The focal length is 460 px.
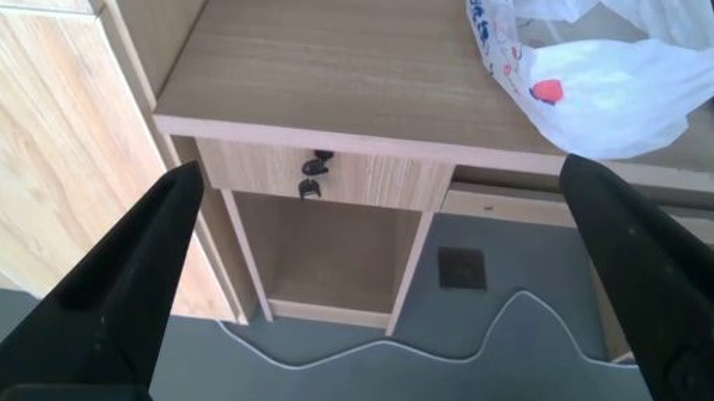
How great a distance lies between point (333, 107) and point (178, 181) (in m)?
0.35

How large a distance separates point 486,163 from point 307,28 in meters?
0.25

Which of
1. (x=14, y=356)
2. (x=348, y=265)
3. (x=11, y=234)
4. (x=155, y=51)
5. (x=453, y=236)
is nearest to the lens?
(x=14, y=356)

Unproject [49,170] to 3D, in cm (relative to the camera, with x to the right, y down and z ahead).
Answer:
(-36.1, -3.5, 53.5)

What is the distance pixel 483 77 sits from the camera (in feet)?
1.61

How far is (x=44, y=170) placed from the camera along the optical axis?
53.6 centimetres

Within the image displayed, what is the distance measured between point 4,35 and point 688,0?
0.65 meters

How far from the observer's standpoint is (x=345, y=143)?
448 millimetres

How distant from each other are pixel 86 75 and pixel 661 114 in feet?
1.65

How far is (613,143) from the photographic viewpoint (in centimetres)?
40.4

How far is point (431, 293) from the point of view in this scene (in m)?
1.05

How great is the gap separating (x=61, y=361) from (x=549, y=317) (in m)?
1.10

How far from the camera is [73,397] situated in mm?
66

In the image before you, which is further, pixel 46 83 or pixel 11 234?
pixel 11 234

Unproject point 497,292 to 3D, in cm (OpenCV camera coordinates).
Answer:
(31.9, 20.9, 106.4)

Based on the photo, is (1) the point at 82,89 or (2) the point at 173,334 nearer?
(1) the point at 82,89

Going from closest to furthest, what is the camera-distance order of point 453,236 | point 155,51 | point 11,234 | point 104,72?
point 104,72 → point 155,51 → point 11,234 → point 453,236

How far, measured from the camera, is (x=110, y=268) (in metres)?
0.09

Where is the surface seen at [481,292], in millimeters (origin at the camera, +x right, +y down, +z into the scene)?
(285, 209, 1063)

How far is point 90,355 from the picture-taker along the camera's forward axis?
0.243 ft

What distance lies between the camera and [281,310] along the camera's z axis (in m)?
0.95

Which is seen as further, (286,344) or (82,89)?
(286,344)

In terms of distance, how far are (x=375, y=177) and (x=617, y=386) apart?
0.80 metres
